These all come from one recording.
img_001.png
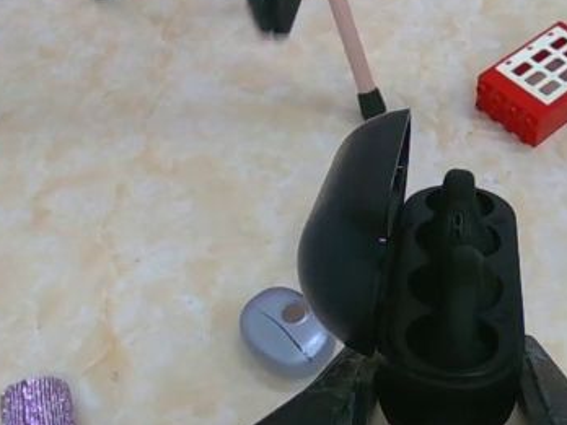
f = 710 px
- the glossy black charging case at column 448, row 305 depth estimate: 11 centimeters.
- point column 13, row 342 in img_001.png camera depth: 50 centimeters.
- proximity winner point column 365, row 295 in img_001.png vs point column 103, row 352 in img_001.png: Point column 365, row 295 in img_001.png.
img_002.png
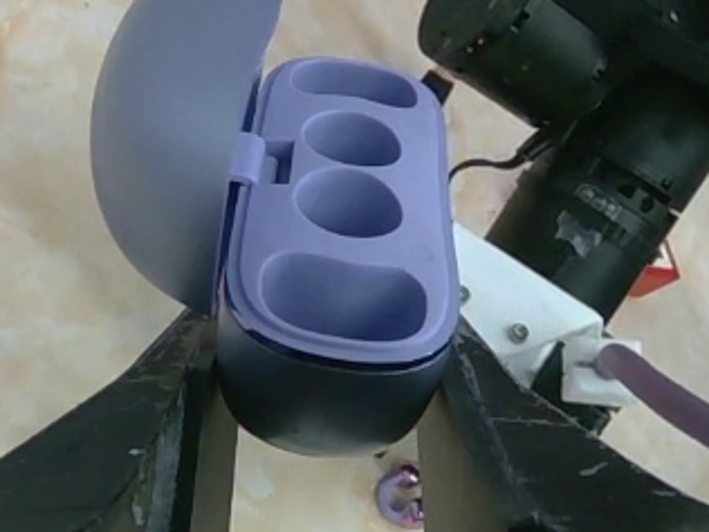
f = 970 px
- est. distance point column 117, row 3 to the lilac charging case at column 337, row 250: 39 centimeters.
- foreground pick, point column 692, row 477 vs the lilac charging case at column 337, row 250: The lilac charging case at column 337, row 250.
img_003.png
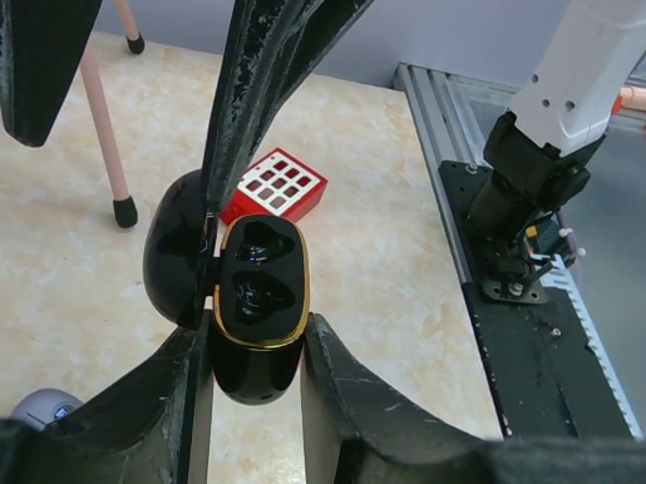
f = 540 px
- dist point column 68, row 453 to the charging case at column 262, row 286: 9 centimeters.
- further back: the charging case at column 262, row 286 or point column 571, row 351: Point column 571, row 351.
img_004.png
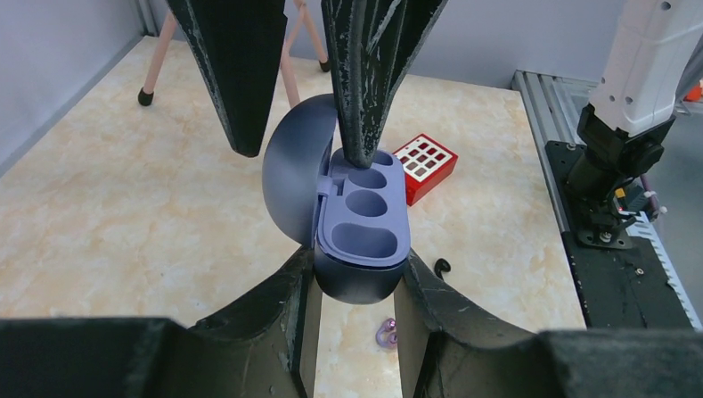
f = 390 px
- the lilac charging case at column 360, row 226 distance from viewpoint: 11 centimeters.
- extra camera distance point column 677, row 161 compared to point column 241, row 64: 46 centimeters.
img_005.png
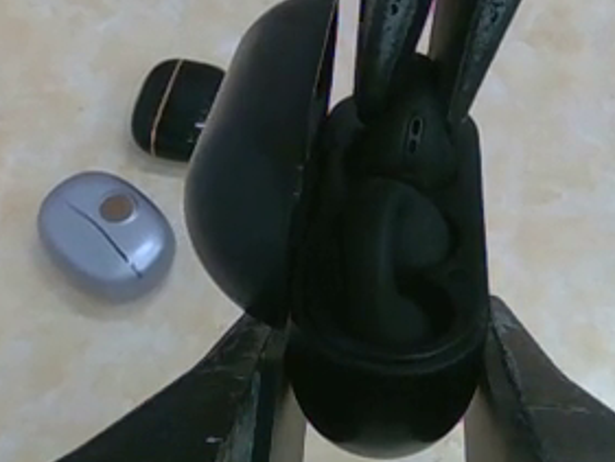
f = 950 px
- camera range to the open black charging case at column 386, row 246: 11 centimeters.
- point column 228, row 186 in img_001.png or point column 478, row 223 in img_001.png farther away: Point column 228, row 186 in img_001.png.
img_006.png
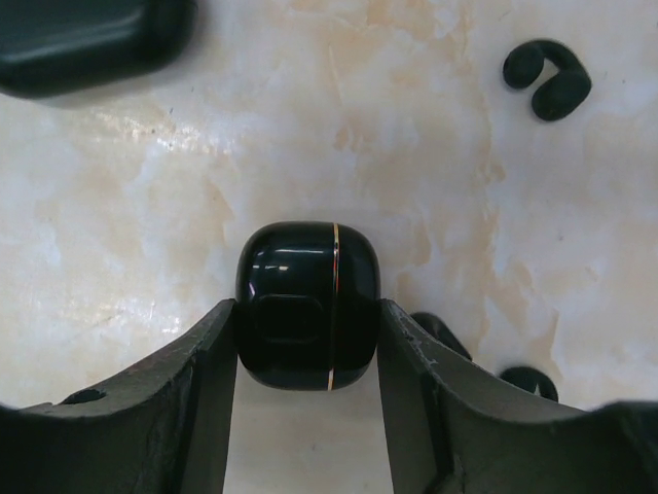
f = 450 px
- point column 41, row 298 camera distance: 15 centimeters.
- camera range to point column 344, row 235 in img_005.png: 11 centimeters.
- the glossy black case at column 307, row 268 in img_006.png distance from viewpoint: 13 centimeters.
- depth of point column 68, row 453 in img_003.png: 4 centimeters.
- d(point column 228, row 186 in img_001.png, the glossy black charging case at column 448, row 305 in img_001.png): 45 centimeters.
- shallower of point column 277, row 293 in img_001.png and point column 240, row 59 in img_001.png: Point column 277, row 293 in img_001.png.
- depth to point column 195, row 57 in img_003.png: 68 centimeters.
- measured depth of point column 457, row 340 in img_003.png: 50 centimeters.
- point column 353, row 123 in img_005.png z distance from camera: 13 centimeters.
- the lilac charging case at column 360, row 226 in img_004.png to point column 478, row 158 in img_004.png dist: 51 centimeters.
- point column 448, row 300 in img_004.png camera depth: 9 centimeters.
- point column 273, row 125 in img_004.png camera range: 58 centimeters.
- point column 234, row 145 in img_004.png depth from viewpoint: 15 centimeters.
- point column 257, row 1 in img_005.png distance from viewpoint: 51 centimeters.
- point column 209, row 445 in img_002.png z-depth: 9 centimeters.
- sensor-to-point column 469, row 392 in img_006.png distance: 8 centimeters.
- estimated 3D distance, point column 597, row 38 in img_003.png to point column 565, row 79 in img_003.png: 4 centimeters.
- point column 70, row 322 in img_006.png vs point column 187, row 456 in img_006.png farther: Point column 70, row 322 in img_006.png.
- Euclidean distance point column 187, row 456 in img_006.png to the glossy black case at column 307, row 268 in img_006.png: 6 centimeters.
